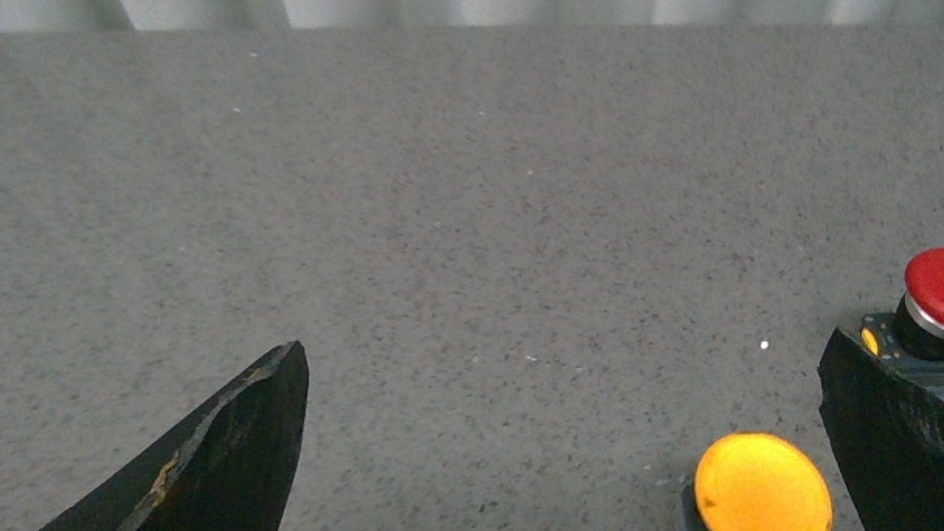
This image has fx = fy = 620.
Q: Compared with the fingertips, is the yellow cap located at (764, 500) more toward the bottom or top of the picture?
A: The yellow cap located at (764, 500) is closer to the bottom edge than the fingertips.
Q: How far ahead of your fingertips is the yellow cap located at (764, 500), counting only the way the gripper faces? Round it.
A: Approximately 4 cm.
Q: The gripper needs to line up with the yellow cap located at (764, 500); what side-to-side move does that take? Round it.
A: From here, 7 cm right.
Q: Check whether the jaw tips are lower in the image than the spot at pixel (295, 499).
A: No.
